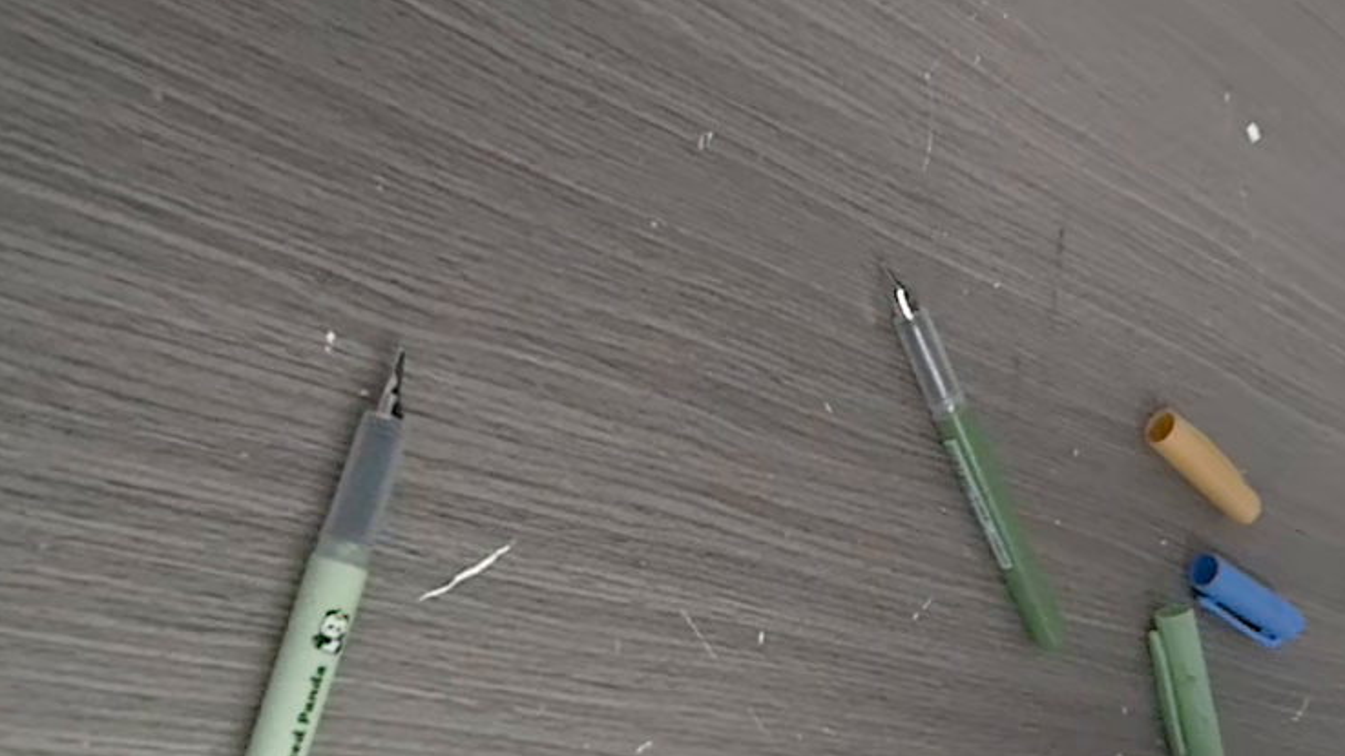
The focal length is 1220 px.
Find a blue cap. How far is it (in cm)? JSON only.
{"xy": [1230, 596], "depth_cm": 43.5}
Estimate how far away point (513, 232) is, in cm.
29.1
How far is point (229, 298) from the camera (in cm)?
25.2
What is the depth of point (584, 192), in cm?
30.3
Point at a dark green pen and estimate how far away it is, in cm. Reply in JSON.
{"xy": [915, 329], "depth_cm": 35.7}
